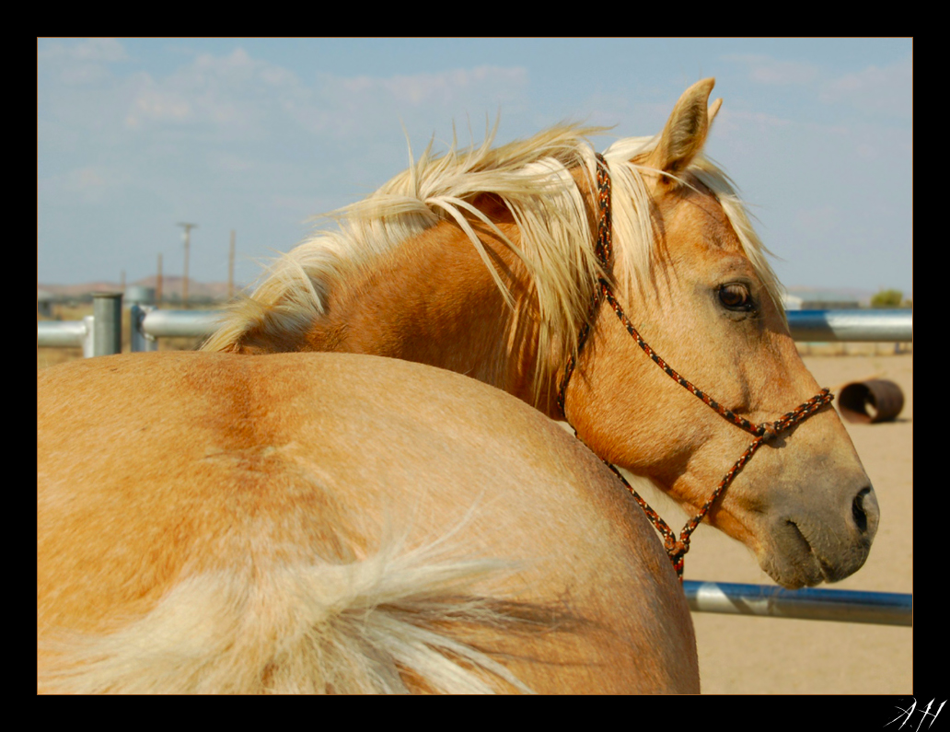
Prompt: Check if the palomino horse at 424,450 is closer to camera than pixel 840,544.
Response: yes

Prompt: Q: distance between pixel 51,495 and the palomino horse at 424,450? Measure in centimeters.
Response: roughly 45.2 centimeters

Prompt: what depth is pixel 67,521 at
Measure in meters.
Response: I'd say 1.138 meters.

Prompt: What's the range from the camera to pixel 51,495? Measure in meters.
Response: Depth: 1.167 meters.

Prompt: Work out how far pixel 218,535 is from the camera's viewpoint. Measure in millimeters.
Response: Pixel 218,535 sits about 1102 millimeters away.

